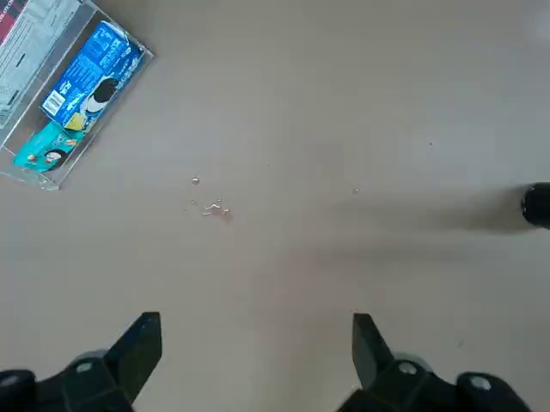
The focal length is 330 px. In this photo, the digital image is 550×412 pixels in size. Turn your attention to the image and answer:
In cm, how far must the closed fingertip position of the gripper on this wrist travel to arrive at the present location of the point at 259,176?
47.9

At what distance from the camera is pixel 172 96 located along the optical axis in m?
0.60

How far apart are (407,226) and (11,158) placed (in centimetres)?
73.5

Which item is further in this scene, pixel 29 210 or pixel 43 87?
pixel 29 210

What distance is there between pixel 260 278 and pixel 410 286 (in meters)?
0.29

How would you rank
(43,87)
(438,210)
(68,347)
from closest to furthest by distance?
(43,87) < (438,210) < (68,347)

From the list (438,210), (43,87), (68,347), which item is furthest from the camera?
(68,347)

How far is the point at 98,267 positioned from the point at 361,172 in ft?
1.76

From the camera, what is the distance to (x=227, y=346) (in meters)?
0.66

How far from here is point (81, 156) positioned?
620 mm

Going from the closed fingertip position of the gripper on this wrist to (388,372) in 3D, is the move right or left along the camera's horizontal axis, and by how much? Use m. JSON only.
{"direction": "right", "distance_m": 0.040}

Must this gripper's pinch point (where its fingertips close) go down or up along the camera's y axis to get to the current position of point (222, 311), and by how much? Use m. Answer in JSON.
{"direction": "down", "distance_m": 0.146}

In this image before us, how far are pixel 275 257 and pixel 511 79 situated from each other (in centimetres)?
53.7

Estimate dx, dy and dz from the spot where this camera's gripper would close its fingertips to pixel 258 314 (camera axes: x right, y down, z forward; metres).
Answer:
(-0.027, 0.153, 0.496)

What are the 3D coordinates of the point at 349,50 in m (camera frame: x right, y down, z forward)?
(0.130, -0.287, 0.591)

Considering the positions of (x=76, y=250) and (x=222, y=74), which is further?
(x=76, y=250)

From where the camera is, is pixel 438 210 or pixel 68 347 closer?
pixel 438 210

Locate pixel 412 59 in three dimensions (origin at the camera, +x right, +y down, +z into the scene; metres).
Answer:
(0.242, -0.271, 0.591)

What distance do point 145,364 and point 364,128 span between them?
0.56 metres

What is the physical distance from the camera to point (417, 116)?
0.60 metres

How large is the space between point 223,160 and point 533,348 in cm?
70.8

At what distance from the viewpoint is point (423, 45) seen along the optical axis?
58.8 centimetres

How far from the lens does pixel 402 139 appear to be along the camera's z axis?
609 mm

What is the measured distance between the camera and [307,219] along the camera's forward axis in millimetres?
629

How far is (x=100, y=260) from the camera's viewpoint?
25.32 inches

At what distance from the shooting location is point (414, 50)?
0.59m

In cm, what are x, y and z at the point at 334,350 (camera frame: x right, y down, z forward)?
(11.6, 27.8, 65.9)
